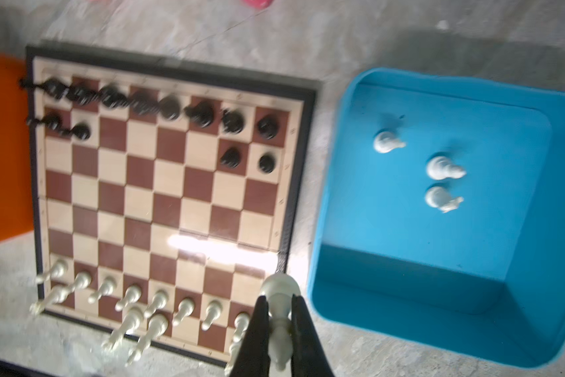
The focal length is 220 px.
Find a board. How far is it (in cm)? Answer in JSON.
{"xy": [148, 215], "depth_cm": 23.0}
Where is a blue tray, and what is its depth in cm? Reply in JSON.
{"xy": [470, 280], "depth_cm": 21.4}
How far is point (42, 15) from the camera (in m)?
0.228
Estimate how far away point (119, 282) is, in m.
0.249
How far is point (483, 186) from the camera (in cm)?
20.0
